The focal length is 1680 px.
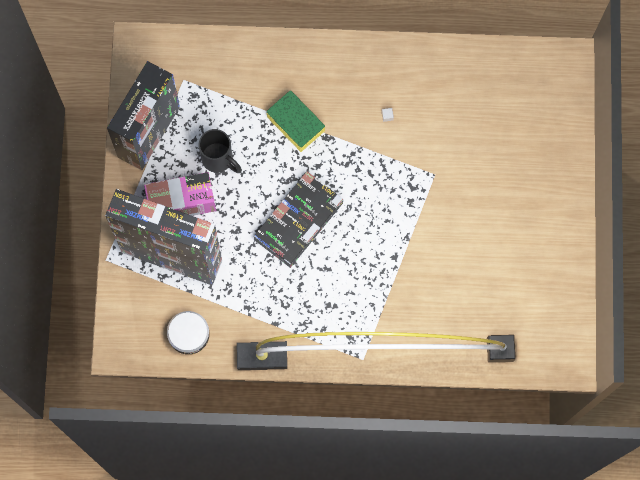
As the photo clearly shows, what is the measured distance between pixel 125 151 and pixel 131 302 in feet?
1.01

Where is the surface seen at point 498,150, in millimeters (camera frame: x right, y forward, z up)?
(374, 3532, 188)

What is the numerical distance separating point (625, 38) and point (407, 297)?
1.20 meters

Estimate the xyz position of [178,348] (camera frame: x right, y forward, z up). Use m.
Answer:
(-0.285, 3.391, -0.218)

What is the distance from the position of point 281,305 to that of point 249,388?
2.184 feet

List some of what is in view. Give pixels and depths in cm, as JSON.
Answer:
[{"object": "can", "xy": [188, 332], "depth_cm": 339.8}]

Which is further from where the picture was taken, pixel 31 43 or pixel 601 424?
pixel 601 424

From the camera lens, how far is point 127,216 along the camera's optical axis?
3.17 metres

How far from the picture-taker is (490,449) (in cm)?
317.2

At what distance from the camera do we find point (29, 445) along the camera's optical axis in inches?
158.57

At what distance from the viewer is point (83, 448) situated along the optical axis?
133.12 inches

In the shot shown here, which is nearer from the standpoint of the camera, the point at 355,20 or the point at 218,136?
the point at 218,136

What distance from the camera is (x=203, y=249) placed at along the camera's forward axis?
315.3cm

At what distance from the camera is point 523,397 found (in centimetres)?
406.9

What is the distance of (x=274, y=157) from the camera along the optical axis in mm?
3520

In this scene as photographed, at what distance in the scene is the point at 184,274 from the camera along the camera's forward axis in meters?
3.44

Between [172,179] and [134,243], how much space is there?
0.18 m
